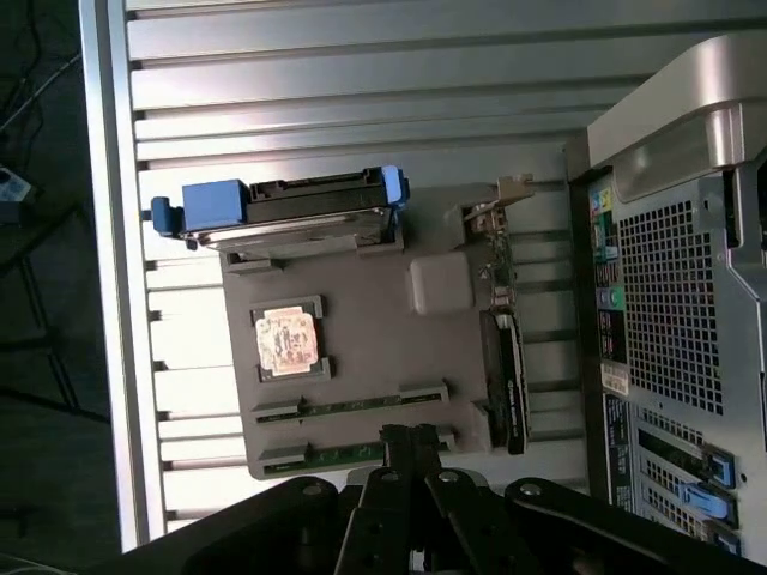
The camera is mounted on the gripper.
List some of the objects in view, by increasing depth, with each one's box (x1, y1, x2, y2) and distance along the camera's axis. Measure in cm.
1. CPU chip: [255, 307, 319, 377]; 35.0 cm
2. gray motherboard mockup: [221, 186, 527, 478]; 36.3 cm

